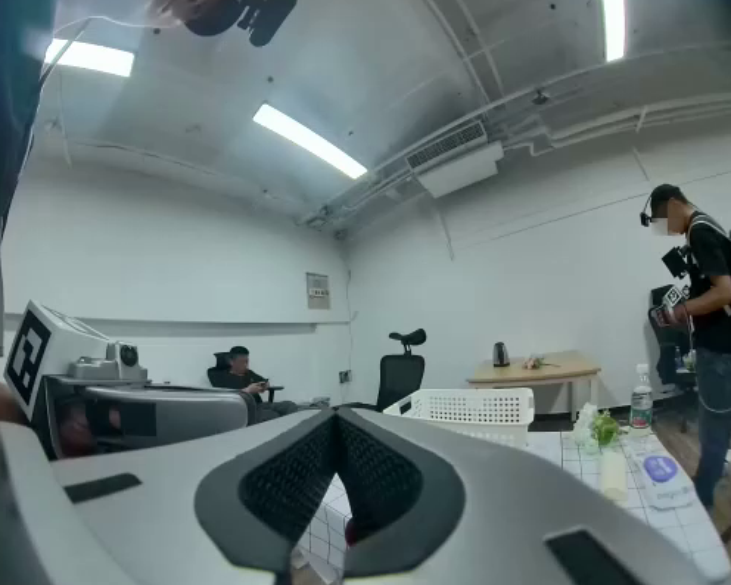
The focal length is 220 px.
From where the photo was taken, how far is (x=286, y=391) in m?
2.661

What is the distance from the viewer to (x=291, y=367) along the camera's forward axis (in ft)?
9.205

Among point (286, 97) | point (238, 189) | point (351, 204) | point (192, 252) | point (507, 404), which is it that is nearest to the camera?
point (507, 404)

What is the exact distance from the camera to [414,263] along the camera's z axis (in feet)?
10.465

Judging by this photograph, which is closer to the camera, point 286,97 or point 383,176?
point 286,97

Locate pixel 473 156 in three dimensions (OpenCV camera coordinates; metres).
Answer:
(1.163, -1.421, 2.101)

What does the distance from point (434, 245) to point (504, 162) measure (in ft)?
4.725

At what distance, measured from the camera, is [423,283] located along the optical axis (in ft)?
10.132

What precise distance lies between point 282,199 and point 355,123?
129.1 centimetres

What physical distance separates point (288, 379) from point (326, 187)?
2714 millimetres

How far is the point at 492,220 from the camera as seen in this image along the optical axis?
2.578 m

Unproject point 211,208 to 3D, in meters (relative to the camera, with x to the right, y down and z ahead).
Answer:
(-1.910, -1.098, 2.354)

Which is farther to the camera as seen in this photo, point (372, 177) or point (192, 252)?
point (372, 177)

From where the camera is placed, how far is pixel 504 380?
1502mm

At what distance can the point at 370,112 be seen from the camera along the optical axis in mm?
2073

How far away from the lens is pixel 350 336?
3789 mm

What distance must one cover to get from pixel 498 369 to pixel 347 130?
290.6 centimetres

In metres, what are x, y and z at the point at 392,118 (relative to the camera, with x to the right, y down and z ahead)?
(0.349, -1.940, 2.186)

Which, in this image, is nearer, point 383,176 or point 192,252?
point 192,252

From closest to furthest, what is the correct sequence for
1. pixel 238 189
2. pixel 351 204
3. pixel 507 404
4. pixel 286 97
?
1. pixel 507 404
2. pixel 286 97
3. pixel 238 189
4. pixel 351 204

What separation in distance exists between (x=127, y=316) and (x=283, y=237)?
2243 millimetres

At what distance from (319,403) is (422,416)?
8.152ft

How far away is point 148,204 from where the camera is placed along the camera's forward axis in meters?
1.755
